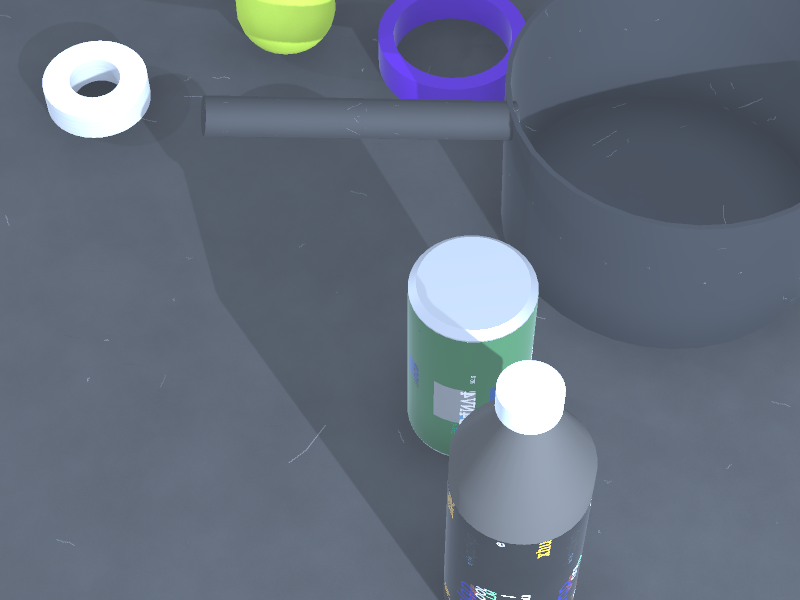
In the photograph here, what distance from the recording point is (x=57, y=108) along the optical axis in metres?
1.059

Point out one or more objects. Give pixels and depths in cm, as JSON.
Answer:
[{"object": "can", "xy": [464, 330], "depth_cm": 83.6}]

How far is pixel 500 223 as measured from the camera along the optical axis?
1029 millimetres

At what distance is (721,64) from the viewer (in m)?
1.048

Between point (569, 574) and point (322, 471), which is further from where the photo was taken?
point (322, 471)

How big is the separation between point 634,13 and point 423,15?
160 millimetres

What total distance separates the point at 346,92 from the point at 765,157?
0.877ft

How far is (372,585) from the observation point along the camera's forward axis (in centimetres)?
88.9

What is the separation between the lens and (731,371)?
0.967 meters

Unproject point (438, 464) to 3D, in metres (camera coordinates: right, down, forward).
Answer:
(0.021, 0.090, 0.932)

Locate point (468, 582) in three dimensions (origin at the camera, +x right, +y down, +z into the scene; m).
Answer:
(0.033, 0.137, 0.826)

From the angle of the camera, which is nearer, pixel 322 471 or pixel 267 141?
pixel 322 471

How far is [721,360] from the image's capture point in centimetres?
97.1

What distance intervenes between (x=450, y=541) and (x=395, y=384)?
0.160 meters

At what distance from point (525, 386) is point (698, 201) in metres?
0.342

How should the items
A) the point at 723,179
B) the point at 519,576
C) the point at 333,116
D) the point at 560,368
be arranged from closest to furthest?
the point at 519,576 → the point at 333,116 → the point at 560,368 → the point at 723,179

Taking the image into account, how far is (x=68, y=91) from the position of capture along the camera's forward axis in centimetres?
106.7

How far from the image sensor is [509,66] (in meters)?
0.948
